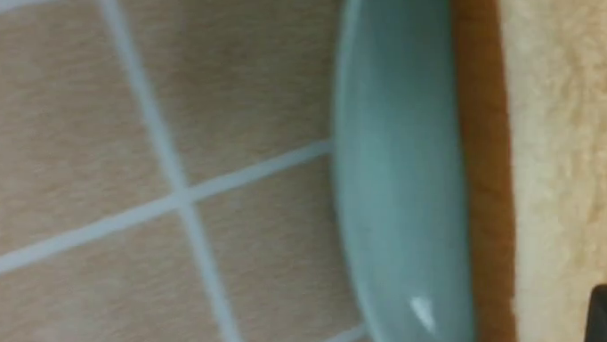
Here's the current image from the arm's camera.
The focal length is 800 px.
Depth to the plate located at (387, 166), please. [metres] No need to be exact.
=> 0.15
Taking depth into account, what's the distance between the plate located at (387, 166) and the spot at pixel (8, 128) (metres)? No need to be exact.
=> 0.07
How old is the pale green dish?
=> I can't tell the dish's age from the photo.
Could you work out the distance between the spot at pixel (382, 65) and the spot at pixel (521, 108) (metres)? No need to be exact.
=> 0.03
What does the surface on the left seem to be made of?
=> It seems to be made of beige tiles with pale grout lines.
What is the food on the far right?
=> a slice of bread
